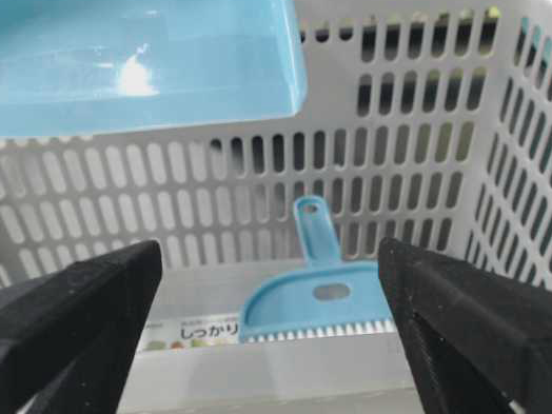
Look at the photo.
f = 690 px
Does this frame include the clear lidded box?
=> no
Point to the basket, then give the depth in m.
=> (x=430, y=125), 0.49 metres
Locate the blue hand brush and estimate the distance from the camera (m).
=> (x=319, y=299), 0.42 metres
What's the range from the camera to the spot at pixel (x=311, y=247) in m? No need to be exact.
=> ~0.46 metres
